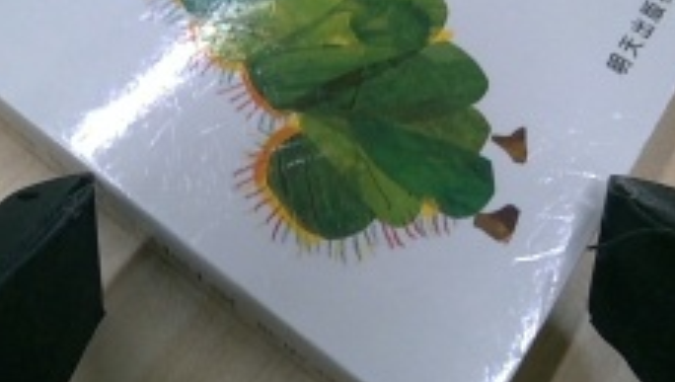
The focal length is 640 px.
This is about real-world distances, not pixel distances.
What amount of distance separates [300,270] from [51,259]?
1.38 inches

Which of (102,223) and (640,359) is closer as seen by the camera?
(640,359)

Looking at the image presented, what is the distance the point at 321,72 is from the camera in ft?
0.350

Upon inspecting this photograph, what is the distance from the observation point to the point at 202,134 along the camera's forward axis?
99 millimetres

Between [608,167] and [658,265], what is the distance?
1.18 inches

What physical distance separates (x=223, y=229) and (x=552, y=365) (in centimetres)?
5.8

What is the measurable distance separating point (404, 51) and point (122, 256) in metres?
0.059

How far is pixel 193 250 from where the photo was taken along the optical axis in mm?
92

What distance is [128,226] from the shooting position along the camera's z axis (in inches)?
4.20

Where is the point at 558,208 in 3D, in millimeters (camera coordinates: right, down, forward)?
(34, 3, 103)

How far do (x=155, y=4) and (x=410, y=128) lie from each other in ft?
0.158

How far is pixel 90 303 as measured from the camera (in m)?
0.082

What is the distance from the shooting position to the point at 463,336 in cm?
9.3

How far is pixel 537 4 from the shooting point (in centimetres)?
12.0

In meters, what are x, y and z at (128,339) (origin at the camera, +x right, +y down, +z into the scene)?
(-0.033, 0.024, 0.100)

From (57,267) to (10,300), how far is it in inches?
0.41

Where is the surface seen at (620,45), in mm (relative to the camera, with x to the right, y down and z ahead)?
(51, -26, 119)

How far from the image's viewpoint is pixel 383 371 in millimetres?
89

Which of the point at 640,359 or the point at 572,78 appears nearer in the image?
the point at 640,359

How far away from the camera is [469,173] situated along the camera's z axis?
0.103 metres
